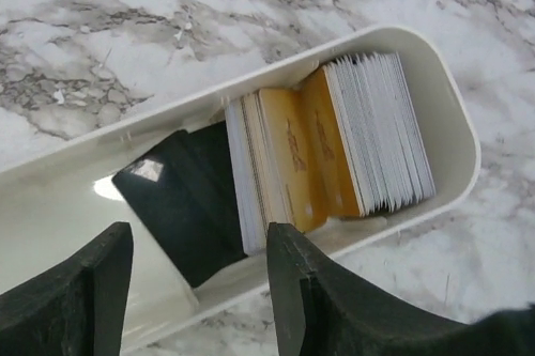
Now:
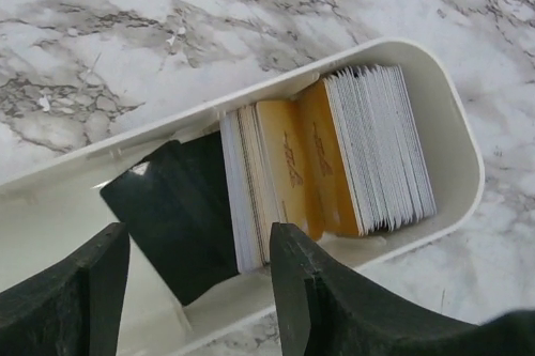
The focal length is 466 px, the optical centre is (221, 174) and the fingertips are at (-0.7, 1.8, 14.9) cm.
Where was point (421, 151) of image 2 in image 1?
[419, 136]
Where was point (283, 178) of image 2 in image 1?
[286, 162]
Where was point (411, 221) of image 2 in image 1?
[411, 202]
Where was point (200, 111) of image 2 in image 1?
[204, 96]
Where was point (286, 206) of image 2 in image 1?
[290, 190]
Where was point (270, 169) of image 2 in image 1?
[273, 154]
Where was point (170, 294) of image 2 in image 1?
[179, 277]
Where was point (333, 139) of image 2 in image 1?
[334, 124]
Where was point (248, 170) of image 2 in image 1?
[253, 156]
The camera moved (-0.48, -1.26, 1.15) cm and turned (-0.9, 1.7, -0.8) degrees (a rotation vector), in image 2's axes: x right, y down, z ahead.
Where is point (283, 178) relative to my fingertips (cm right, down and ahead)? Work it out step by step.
In image 1: (286, 162)
Lens distortion: small
Corrected for the turn = (286, 162) rotated by (0.9, -1.7, 0.8) degrees = (272, 156)
Parallax in y = 156 - 178 = -22 px
Pixels from centre = 156 - 174 = -18 px
Depth = (focal length × move down - pixels from centre × move ahead) / parallax = (466 × (-1.26) - (-18) × 1.15) / (-22) = (-587.16 - (-20.7)) / (-22) = -566.46 / (-22) = 25.7 cm
Right of the camera = (x - centre x) × depth / focal length = (283 - 221) × 25.7 / 466 = 3.4 cm
Down from the camera = (y - centre y) × depth / focal length = (178 - 174) × 25.7 / 466 = 0.2 cm
From the fingertips = (right, down, depth) - fingertips = (3.4, 0.2, 25.7) - (-0.7, 1.8, 14.9) = (4.1, -1.6, 10.8) cm
Would the fingertips close on that exact spot? no
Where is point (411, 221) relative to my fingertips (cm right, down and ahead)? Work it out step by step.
In image 1: (411, 202)
Lens distortion: small
Corrected for the turn = (411, 202) rotated by (0.9, -1.7, 0.8) degrees = (395, 197)
Parallax in y = 197 - 221 = -24 px
Pixels from centre = 197 - 174 = 23 px
Depth = (focal length × move down - pixels from centre × move ahead) / parallax = (466 × (-1.26) - 23 × 1.15) / (-24) = (-587.16 - 26.45) / (-24) = -613.61 / (-24) = 25.6 cm
Right of the camera = (x - centre x) × depth / focal length = (411 - 221) × 25.6 / 466 = 10.4 cm
Down from the camera = (y - centre y) × depth / focal length = (221 - 174) × 25.6 / 466 = 2.6 cm
From the fingertips = (right, down, depth) - fingertips = (10.4, 2.6, 25.6) - (-0.7, 1.8, 14.9) = (11.1, 0.8, 10.7) cm
Would the fingertips close on that exact spot? no
